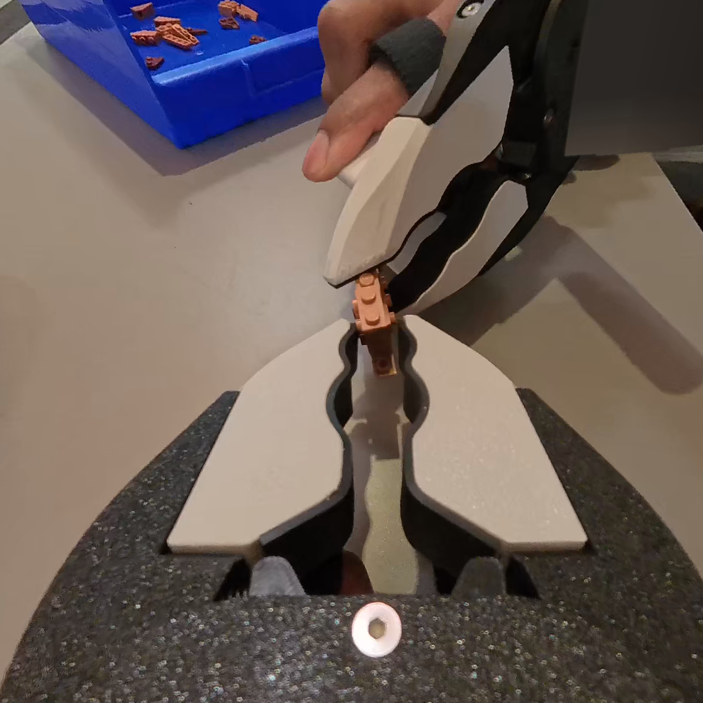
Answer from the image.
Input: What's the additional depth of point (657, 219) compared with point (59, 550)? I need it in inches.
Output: About 3.8 inches.
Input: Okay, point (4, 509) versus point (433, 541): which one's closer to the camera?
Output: Point (433, 541) sits closer.
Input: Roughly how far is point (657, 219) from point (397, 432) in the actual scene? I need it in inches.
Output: About 9.2 inches, straight-line.
